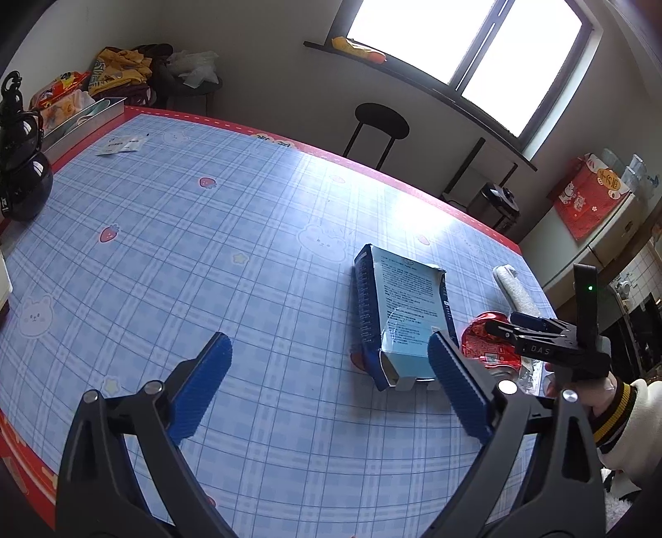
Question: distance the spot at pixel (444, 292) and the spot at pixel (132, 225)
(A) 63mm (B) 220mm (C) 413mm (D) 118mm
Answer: (C)

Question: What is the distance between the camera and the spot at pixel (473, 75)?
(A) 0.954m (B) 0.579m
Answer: (A)

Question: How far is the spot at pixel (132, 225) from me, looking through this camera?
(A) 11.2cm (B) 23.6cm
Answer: (B)

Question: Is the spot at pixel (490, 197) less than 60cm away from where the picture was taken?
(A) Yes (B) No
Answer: (B)

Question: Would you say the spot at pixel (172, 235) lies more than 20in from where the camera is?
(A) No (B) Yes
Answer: (A)

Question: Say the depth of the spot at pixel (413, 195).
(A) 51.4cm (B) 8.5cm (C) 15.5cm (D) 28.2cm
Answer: (A)

